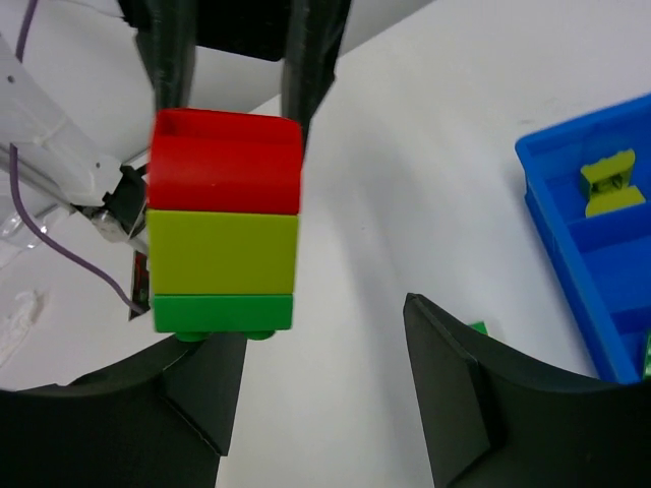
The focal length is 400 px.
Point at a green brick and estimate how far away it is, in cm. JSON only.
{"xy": [204, 253], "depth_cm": 8.5}
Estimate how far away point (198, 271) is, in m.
0.086
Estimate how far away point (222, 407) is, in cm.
11.4
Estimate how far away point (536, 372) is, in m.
0.079
